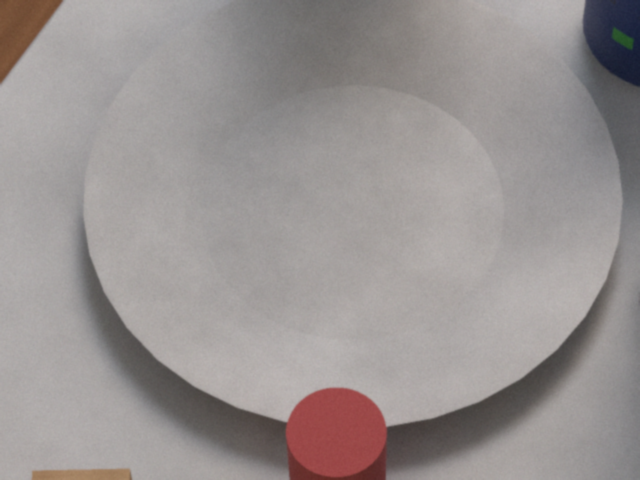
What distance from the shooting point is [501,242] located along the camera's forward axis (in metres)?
0.84

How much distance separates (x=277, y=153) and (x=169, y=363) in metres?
0.11

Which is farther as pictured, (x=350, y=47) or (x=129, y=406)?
(x=350, y=47)

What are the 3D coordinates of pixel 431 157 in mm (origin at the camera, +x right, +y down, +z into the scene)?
(44, -32, 864)

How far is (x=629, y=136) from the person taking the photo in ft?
2.86

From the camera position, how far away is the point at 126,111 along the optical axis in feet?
2.83

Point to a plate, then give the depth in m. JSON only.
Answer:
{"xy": [352, 203], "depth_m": 0.853}

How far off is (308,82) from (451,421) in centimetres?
15.9

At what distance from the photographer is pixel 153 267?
2.723 feet

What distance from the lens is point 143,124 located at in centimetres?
86.2

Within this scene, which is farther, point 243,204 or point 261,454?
point 243,204

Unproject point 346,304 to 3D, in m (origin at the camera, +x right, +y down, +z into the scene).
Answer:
(0.010, 0.024, 0.829)

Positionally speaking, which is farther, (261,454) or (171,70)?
(171,70)

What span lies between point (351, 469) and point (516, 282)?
13.4 cm

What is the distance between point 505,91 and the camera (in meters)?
0.87

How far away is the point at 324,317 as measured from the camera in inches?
32.54

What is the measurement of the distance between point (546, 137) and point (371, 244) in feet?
0.27

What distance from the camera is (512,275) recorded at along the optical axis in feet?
2.72
